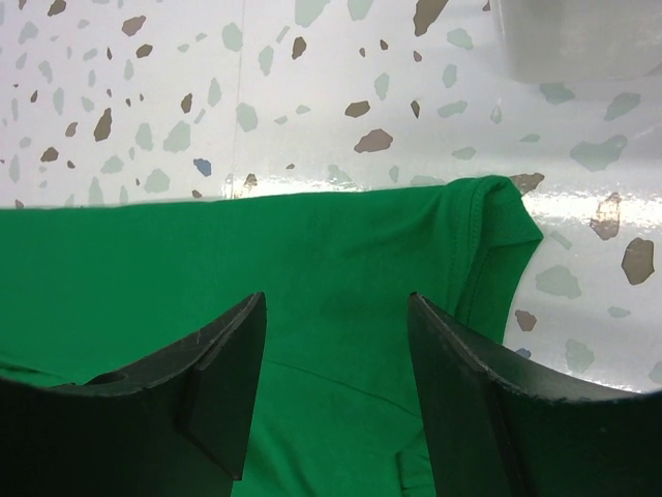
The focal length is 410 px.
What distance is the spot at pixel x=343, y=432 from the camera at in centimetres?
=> 22.1 cm
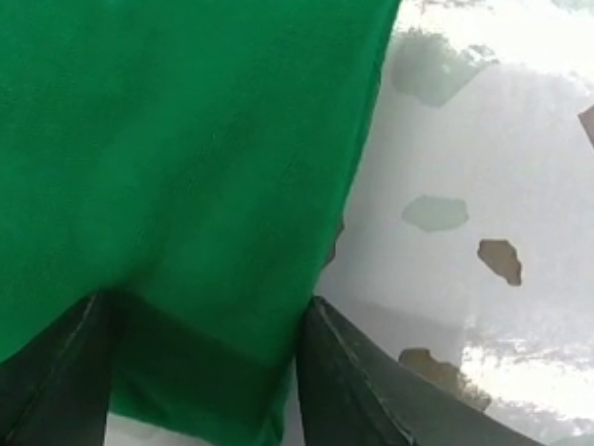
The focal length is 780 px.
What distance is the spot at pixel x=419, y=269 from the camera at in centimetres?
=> 15.0 cm
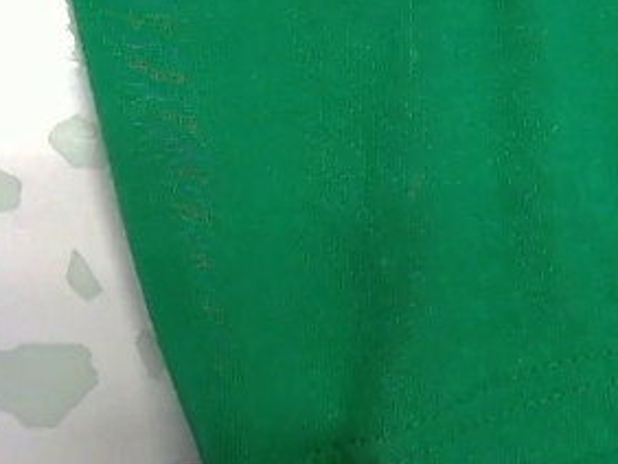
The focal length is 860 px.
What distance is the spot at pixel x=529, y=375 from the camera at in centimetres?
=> 16.1 cm
